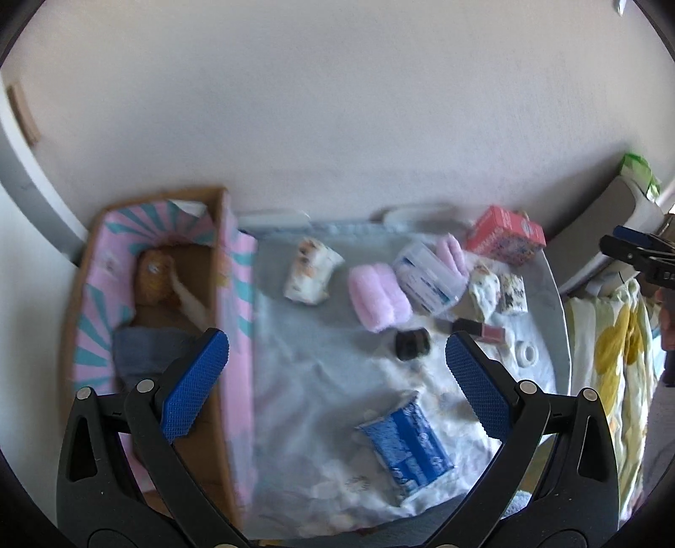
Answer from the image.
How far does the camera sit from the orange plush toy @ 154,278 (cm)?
25.2 centimetres
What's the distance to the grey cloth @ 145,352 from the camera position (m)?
0.218 metres
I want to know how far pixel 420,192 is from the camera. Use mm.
330 millimetres
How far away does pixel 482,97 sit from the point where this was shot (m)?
0.201 metres
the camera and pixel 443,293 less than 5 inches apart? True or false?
false
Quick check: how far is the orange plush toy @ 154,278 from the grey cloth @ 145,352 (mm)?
88 millimetres
